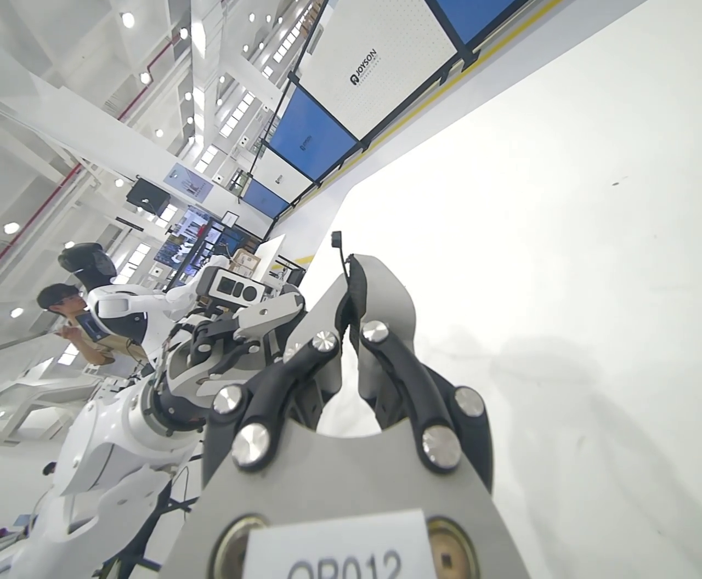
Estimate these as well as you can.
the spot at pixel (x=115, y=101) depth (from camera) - 4.6 metres
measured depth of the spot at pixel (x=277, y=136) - 3.3 metres
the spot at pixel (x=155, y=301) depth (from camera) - 1.4 metres
